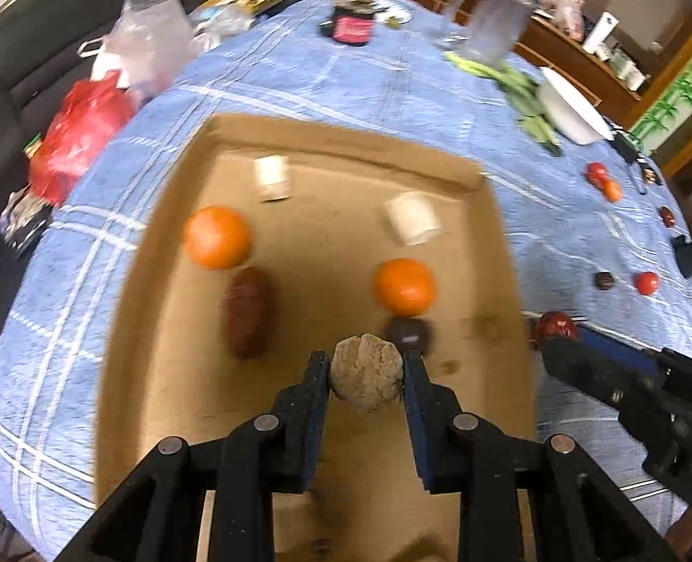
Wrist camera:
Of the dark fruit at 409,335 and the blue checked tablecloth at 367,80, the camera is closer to the dark fruit.
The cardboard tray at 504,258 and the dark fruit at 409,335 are 8.5 centimeters apart.
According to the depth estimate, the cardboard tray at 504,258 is 19.0 centimeters from the camera.
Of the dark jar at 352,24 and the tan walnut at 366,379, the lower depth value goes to the tan walnut.
